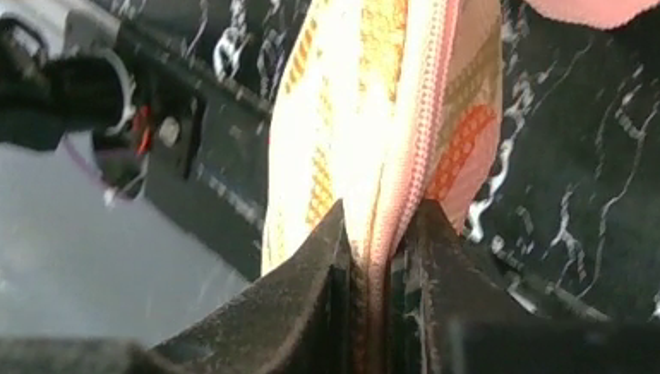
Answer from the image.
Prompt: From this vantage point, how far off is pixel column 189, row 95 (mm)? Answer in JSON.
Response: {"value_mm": 557}

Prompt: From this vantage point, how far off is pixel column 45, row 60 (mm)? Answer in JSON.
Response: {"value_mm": 568}

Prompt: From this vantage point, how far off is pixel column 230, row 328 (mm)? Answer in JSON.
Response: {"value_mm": 83}

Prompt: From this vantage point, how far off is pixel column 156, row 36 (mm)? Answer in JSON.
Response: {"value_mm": 582}

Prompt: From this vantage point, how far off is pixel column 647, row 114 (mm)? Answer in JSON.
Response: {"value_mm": 313}

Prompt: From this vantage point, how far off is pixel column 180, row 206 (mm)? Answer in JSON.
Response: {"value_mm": 597}

